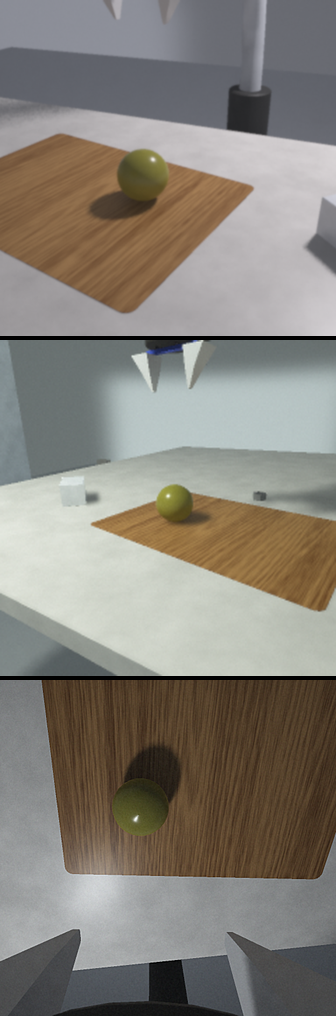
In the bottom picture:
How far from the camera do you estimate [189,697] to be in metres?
0.245

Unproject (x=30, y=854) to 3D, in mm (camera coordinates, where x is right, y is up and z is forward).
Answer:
(-192, -8, 293)

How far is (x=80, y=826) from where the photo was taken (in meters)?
0.285

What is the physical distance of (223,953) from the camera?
38.1cm

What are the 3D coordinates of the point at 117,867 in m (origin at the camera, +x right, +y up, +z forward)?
(-0.072, -0.028, 0.310)

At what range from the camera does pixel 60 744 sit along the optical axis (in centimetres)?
24.9

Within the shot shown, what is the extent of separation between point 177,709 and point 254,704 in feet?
0.274

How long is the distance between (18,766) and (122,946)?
0.987 ft

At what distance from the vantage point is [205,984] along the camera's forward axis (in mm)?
1631

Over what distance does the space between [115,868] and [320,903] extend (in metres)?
0.309

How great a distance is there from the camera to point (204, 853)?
0.312 m

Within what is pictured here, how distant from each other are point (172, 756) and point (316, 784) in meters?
0.181

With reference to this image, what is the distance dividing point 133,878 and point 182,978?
36.3 cm

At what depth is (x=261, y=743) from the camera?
268mm

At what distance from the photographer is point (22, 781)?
10.23 inches

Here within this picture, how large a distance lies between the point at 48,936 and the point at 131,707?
0.348m

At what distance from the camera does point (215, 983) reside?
1634mm

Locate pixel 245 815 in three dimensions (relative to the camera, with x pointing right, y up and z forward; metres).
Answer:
(0.098, 0.042, 0.297)
